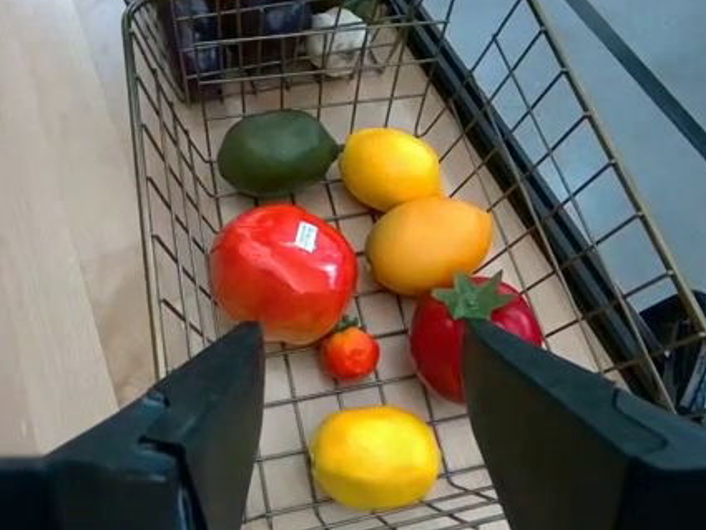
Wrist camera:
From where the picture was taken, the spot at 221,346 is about 0.09m away.
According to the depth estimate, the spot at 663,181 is 1.61m from the camera.
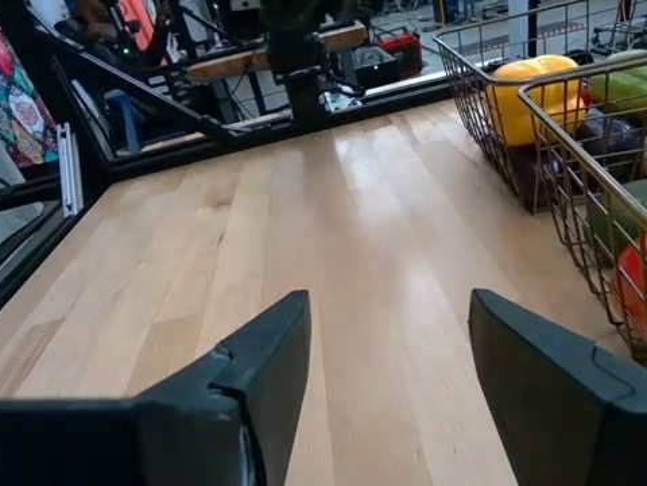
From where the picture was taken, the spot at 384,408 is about 0.24m away.
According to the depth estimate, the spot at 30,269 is 0.53m from the camera.
